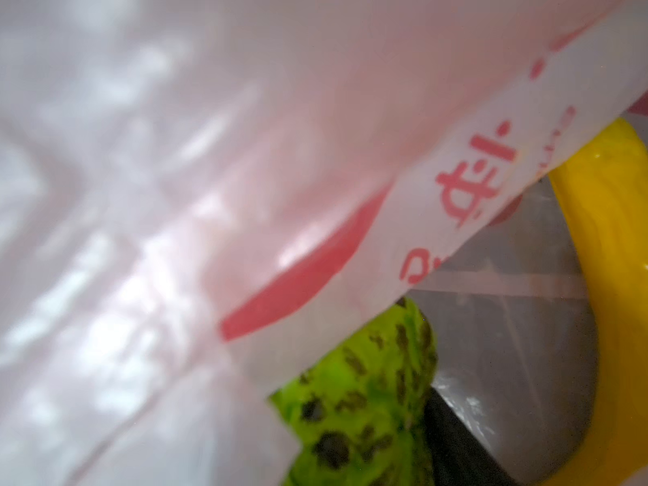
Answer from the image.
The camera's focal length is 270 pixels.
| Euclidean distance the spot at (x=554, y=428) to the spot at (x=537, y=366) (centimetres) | 2 |
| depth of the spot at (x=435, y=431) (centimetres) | 8 |
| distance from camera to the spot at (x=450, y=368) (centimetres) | 12 |
